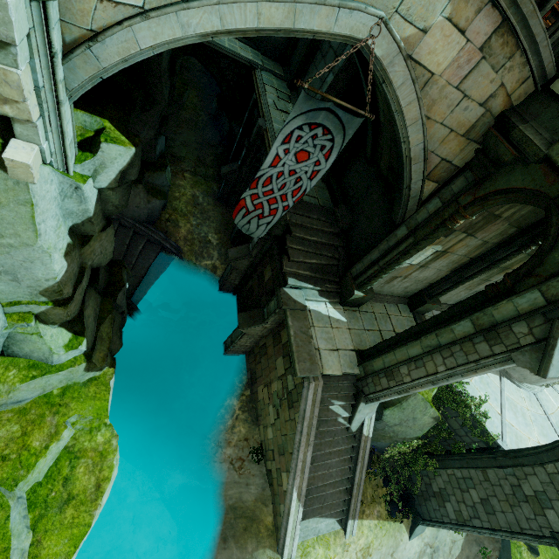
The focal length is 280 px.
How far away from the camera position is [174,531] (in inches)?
378

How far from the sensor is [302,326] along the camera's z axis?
952 centimetres

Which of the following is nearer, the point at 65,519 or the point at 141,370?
the point at 65,519

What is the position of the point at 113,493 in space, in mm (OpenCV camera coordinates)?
(-5589, 7240, 9438)

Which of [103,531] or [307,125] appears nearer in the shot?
[307,125]

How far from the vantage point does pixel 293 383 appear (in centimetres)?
923

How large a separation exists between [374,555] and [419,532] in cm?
235

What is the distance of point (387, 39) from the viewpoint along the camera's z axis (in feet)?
16.1

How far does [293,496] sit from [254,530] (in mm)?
2029

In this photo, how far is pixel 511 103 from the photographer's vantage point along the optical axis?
21.0 feet

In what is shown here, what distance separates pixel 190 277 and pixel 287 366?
756 centimetres

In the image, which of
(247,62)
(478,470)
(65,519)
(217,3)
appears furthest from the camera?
(247,62)

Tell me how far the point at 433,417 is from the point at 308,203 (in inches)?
384

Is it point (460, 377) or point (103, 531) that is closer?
point (460, 377)

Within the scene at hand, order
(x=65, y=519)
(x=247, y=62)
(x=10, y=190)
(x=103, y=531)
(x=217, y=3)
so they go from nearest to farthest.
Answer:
(x=217, y=3)
(x=10, y=190)
(x=65, y=519)
(x=103, y=531)
(x=247, y=62)

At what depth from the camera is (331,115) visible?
5.73 meters

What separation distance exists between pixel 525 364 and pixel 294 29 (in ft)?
25.1

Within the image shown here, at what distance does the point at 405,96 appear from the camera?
579 cm

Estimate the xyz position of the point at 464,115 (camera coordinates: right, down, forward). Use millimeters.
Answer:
(4283, -3797, 6480)

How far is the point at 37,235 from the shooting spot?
5.43 m

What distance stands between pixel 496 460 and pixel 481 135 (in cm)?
1011

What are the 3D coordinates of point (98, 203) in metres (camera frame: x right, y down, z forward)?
(-4.45, -1.86, 6.87)

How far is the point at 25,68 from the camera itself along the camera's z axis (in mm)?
4004
